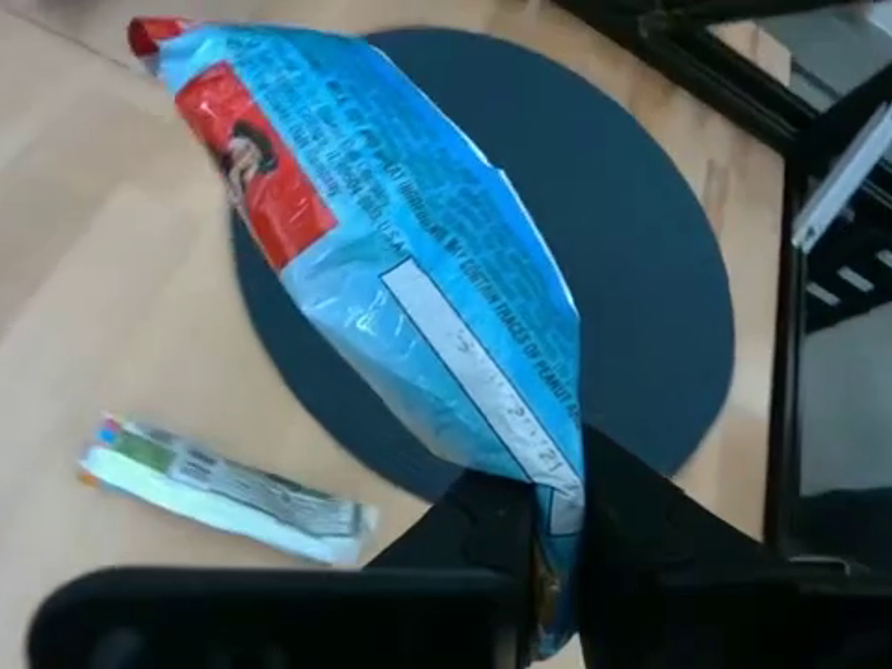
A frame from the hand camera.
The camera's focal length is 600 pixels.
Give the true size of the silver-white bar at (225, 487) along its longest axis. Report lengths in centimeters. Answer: 13.3 centimeters.
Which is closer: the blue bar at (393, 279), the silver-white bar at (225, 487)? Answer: The blue bar.
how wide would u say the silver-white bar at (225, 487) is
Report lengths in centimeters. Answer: 3.0 centimeters.
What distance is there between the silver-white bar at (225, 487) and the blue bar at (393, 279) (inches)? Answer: 9.3 inches.
